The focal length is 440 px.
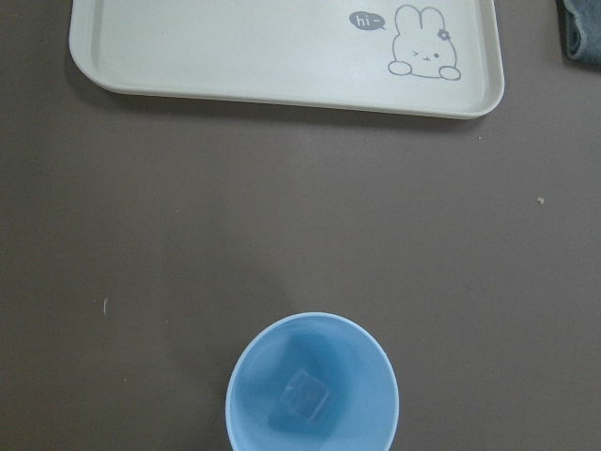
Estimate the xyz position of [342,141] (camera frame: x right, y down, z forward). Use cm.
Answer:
(2.9, -6.1, 30.8)

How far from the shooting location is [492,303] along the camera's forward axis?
12.00 inches

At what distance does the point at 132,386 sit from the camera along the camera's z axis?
0.815 ft

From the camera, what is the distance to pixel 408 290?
295mm

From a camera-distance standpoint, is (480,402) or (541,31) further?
(541,31)

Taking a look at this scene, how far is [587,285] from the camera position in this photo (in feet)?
1.06

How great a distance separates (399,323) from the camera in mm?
288

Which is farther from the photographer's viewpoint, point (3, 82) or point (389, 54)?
point (389, 54)

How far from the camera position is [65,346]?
0.25 metres

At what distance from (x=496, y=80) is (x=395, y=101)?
0.281 feet

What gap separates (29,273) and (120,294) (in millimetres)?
52

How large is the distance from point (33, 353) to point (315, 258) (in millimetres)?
172

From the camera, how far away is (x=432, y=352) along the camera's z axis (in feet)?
0.95

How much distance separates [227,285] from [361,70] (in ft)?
0.60

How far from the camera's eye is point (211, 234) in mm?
276

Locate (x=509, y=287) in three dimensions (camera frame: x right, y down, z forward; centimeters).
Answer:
(14.8, 4.3, 31.0)

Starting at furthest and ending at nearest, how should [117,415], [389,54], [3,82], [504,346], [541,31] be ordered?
[541,31]
[389,54]
[504,346]
[3,82]
[117,415]

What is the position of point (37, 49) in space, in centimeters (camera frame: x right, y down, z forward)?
(-16.9, -11.5, 27.8)

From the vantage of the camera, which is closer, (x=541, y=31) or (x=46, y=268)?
(x=46, y=268)

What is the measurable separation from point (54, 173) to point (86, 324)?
9.4cm

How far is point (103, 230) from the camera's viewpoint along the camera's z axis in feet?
0.86

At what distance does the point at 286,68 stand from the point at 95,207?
159mm

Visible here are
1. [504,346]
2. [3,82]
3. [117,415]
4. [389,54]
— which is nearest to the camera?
[117,415]
